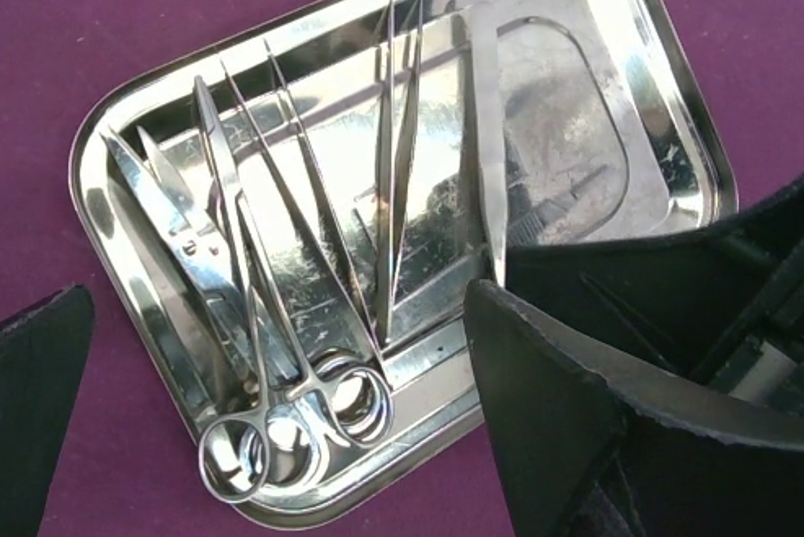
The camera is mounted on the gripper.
Is the tray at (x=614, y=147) within a radius of 300 mm around the gripper fingertips? Answer in JSON. Answer: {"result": true}
